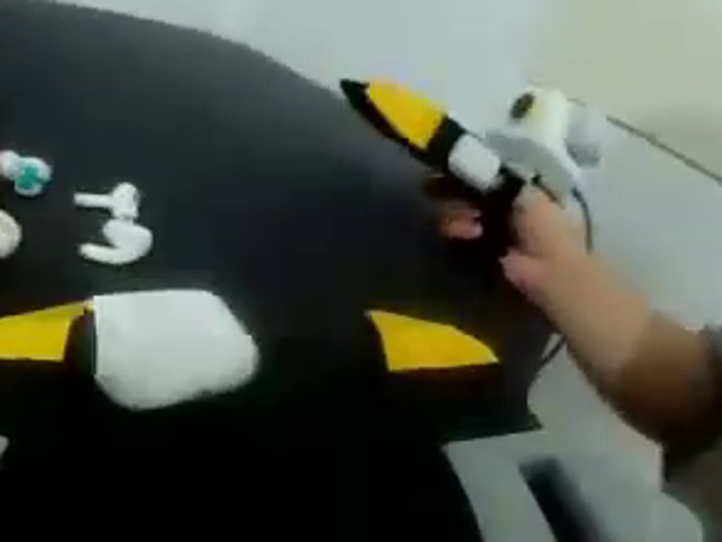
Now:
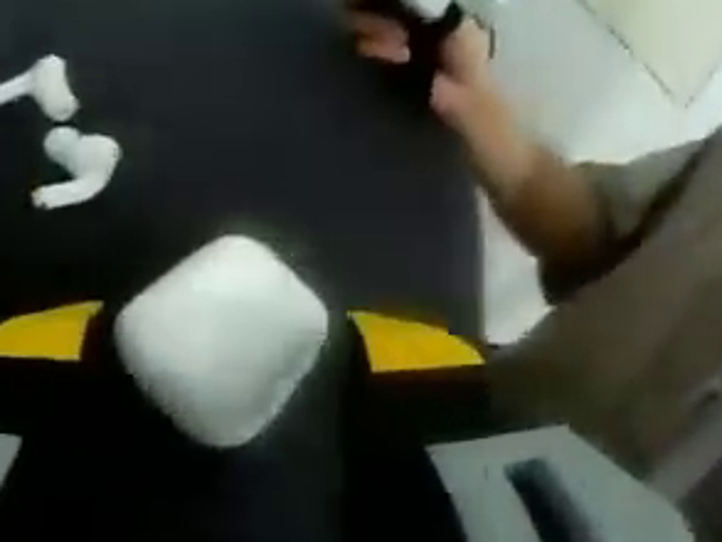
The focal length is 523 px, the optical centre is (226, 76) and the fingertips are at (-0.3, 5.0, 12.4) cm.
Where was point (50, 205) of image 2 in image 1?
[89, 256]
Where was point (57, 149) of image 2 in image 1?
[110, 230]
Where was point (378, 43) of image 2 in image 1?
[452, 223]
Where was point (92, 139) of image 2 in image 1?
[135, 229]
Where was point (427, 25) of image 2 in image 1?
[487, 196]
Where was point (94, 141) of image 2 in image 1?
[136, 230]
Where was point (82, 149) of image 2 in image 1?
[125, 232]
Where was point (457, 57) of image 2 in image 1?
[527, 229]
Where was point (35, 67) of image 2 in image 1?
[116, 189]
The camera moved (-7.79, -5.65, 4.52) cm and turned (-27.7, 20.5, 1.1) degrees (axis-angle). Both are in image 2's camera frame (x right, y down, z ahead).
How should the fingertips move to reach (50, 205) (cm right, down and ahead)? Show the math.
Same point in image 1: (89, 256)
Lens distortion: large, but it has little effect on this depth
With the camera's turn undone = (89, 256) rotated by (27.7, -20.5, -1.1) degrees = (-130, 6)
Shift in y = 6 - 205 = -199 px
Pixels from centre = 6 - 76 = -70 px
Depth = (focal length * move down - pixels from centre * move ahead) / shift = (523 * (-5.65) - (-70) * 4.52) / (-199) = (-2954.95 - (-316.4)) / (-199) = -2638.55 / (-199) = 13.3 cm
Right of the camera ≈ -4.7 cm
Down from the camera ≈ 3.5 cm
From the fingertips = (right, down, depth) - fingertips = (-4.7, 3.5, 13.3) - (-0.3, 5.0, 12.4) = (-4.4, -1.5, 0.9) cm
Between the fingers? maybe
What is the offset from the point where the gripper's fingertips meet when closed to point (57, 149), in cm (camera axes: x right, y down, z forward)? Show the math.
Same point in image 1: (110, 230)
Lens distortion: small
With the camera's turn undone = (110, 230) rotated by (27.7, -20.5, -1.1) degrees = (-110, -23)
Shift in y = -23 - 149 = -172 px
Pixels from centre = -23 - 76 = -99 px
Depth = (focal length * move down - pixels from centre * move ahead) / shift = (523 * (-5.65) - (-99) * 4.52) / (-172) = (-2954.95 - (-447.48)) / (-172) = -2507.47 / (-172) = 14.6 cm
Right of the camera ≈ -4.9 cm
Down from the camera ≈ 2.1 cm
From the fingertips = (right, down, depth) - fingertips = (-4.9, 2.1, 14.6) - (-0.3, 5.0, 12.4) = (-4.6, -2.9, 2.2) cm
Between the fingers? no
